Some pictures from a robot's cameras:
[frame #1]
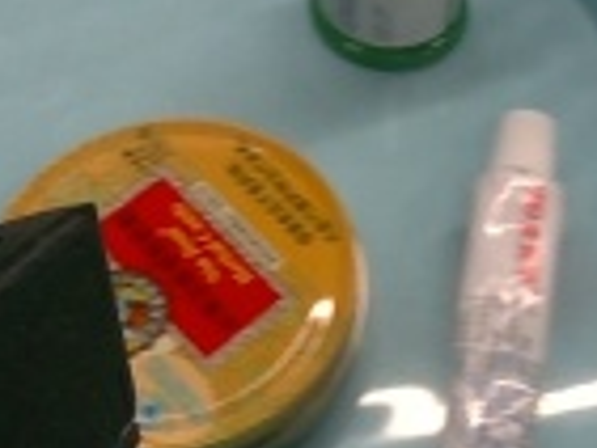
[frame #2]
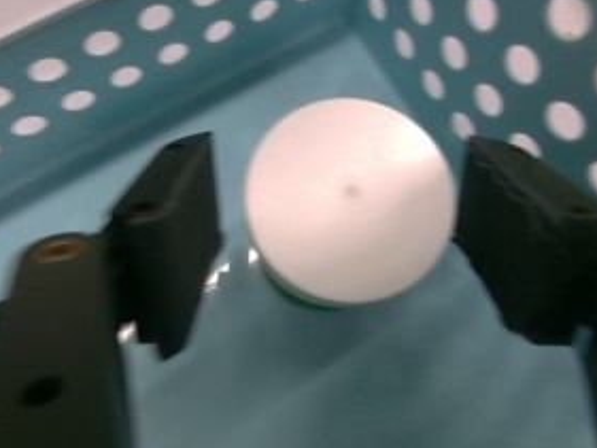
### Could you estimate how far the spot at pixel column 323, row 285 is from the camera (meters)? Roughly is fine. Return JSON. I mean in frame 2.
{"estimate_m": 0.08}

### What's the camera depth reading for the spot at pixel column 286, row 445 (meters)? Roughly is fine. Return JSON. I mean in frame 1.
{"estimate_m": 0.18}

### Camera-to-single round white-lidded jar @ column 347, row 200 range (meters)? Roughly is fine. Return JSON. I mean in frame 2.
{"estimate_m": 0.09}

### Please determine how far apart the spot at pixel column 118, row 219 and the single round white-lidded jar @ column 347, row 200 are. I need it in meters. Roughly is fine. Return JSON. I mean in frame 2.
{"estimate_m": 0.04}

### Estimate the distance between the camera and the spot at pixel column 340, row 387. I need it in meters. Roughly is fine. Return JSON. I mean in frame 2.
{"estimate_m": 0.13}

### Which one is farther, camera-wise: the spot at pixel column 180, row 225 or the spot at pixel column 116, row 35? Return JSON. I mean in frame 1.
{"estimate": "spot at pixel column 116, row 35"}

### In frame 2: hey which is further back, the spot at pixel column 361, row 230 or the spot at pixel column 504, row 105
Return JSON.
{"estimate": "spot at pixel column 504, row 105"}

